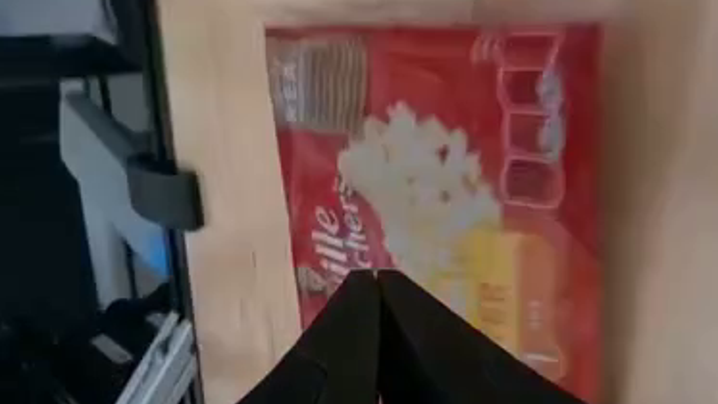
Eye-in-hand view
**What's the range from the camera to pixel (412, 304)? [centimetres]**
8.9 cm

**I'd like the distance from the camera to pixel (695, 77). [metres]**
0.150 m

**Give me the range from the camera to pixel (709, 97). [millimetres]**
149 mm

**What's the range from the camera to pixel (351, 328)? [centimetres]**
8.1 cm

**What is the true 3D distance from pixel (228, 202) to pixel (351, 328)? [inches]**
8.2 in

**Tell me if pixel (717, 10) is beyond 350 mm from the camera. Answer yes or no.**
no

